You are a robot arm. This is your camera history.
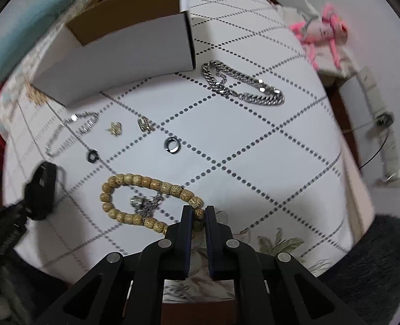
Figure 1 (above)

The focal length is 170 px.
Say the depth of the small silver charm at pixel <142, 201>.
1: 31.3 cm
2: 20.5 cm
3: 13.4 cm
3
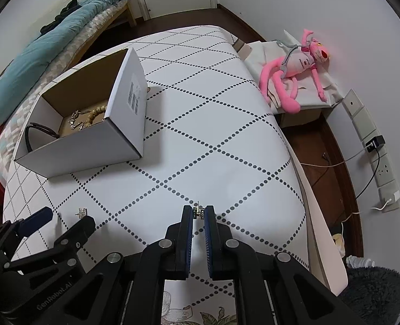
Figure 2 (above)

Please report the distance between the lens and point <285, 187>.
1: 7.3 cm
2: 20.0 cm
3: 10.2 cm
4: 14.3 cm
4
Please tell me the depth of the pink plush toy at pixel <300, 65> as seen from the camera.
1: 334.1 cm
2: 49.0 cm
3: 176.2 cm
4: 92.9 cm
2
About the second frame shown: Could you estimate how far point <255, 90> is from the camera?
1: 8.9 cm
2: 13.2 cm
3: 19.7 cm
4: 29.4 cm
3
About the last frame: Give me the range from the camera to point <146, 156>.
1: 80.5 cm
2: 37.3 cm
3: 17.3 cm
3
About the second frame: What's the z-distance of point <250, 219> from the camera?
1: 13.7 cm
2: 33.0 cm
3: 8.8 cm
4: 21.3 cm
1
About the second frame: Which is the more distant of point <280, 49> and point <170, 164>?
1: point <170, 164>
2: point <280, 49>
2
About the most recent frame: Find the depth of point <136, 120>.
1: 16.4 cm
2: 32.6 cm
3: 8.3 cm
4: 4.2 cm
1
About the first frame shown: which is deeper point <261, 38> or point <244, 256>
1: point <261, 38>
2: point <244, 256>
1
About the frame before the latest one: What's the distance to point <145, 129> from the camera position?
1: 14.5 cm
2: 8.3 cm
1
